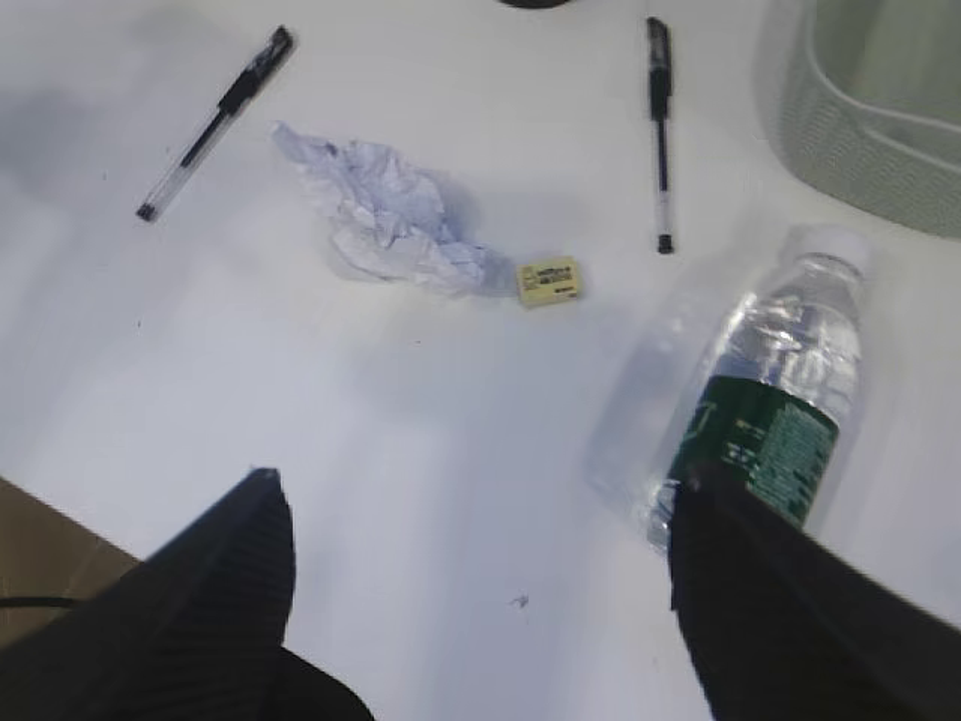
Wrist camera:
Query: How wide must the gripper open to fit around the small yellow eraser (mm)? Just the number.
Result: 24
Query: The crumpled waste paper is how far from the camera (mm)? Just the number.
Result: 363
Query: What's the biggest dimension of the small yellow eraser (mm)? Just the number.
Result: 34
